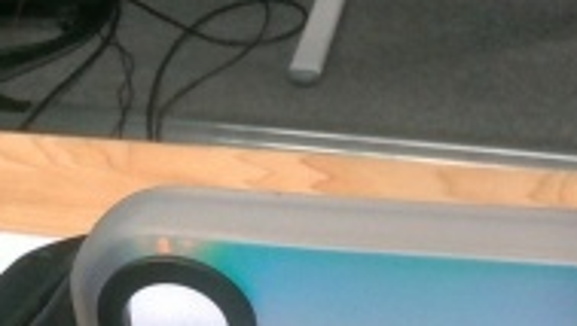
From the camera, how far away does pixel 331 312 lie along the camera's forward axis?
2.80 inches

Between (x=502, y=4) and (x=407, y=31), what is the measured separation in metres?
0.246

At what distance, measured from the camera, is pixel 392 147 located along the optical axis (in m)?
1.302

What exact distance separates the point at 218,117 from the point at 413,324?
4.438 ft

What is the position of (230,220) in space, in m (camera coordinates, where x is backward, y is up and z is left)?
(-0.070, -0.006, 0.006)

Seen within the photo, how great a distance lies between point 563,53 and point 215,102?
2.490 ft

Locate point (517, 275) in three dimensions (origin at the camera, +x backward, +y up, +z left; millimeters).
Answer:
(-68, -12, -24)

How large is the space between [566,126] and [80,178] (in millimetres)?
1126

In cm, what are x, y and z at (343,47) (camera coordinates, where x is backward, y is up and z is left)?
(-154.3, 25.9, -12.5)

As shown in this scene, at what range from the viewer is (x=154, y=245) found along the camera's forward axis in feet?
0.230

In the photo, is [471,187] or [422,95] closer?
[471,187]

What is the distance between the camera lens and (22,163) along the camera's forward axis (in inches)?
16.51

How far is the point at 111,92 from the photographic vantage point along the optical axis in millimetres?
1498

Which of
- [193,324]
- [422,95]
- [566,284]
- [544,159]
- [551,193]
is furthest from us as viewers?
[422,95]

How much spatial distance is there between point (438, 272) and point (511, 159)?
4.115 ft

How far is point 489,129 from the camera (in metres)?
1.320

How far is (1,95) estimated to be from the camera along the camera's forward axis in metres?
1.456

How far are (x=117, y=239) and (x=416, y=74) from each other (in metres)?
1.426

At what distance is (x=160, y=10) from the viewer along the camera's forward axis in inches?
67.32

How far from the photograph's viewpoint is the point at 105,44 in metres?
1.630

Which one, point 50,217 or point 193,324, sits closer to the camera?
point 193,324

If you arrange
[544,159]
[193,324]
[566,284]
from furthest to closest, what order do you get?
[544,159]
[193,324]
[566,284]

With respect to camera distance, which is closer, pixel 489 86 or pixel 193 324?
pixel 193 324
